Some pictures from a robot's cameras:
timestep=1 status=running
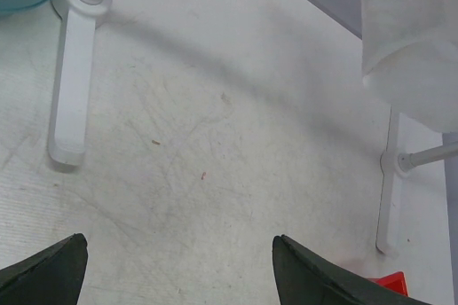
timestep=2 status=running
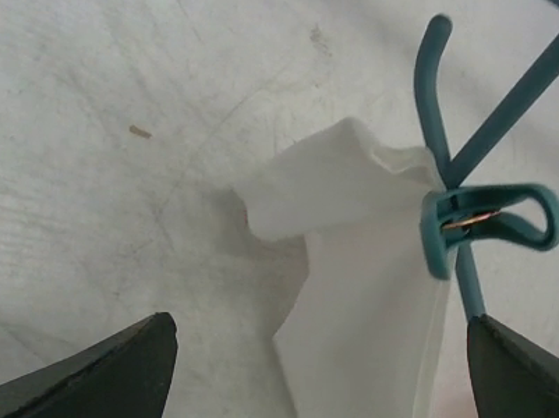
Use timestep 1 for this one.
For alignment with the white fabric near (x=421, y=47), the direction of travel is right.
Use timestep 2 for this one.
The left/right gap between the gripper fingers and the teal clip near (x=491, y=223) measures 4.5 cm right.
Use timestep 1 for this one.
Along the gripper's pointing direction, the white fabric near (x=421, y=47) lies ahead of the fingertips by 24.9 cm.
